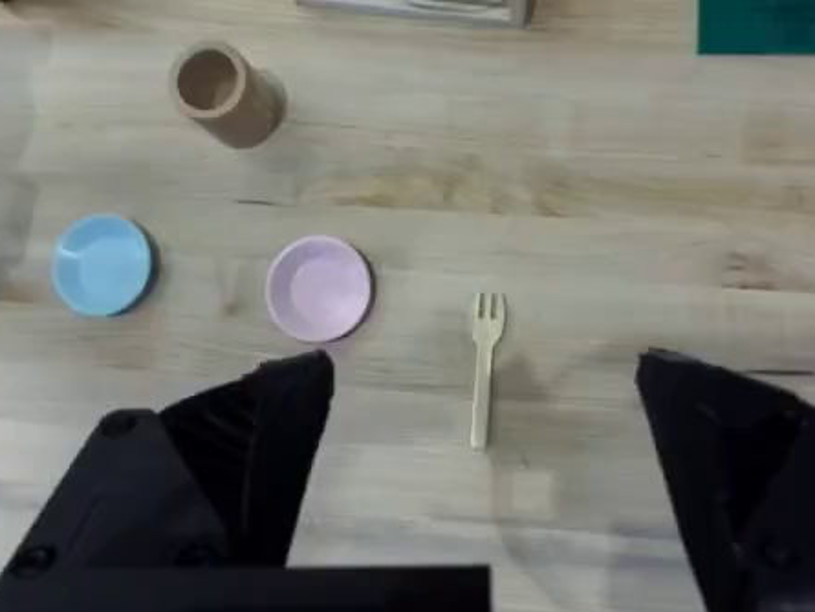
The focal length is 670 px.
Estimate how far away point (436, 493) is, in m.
0.484
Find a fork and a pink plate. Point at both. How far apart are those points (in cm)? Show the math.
Fork: at (484, 367), depth ≈ 48.8 cm
Pink plate: at (323, 290), depth ≈ 50.1 cm
Offset in the image plane ≈ 13.3 cm
Depth offset = 50.1 − 48.8 = 1.3 cm
Distance = √(offset in the image plane² + depth offset²) = √(13.3² + 1.3²) = 13.4 cm
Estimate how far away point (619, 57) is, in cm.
50.4
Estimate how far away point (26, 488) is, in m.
0.512
